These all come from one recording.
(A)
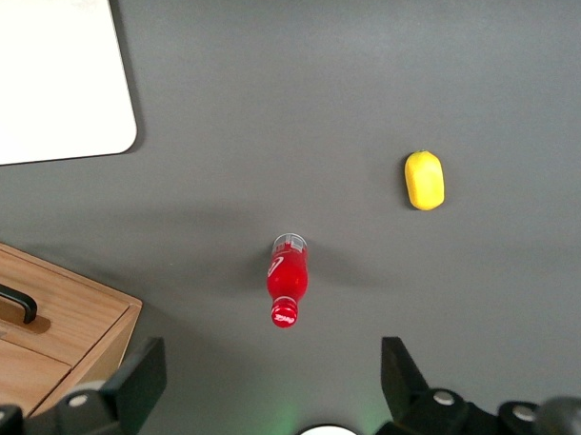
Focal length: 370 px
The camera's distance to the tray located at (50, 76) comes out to 494 mm.
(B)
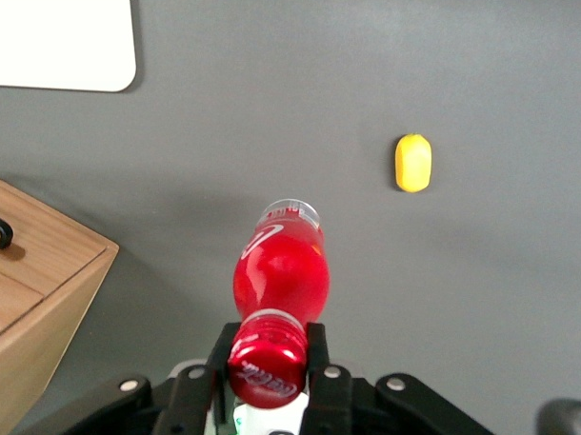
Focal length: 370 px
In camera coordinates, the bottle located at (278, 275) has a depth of 171 mm.
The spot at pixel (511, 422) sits 723 mm from the camera.
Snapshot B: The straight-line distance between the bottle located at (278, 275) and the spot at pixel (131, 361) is 635 mm.
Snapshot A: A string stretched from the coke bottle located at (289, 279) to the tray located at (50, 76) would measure 422 mm.
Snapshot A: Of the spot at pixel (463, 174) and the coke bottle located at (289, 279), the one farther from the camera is the spot at pixel (463, 174).
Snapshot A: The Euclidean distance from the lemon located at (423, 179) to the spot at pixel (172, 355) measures 499 mm.
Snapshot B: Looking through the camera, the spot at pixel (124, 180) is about 560 mm away.
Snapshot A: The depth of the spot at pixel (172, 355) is 631 mm.
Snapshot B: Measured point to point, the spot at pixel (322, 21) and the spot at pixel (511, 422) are 816 mm apart.
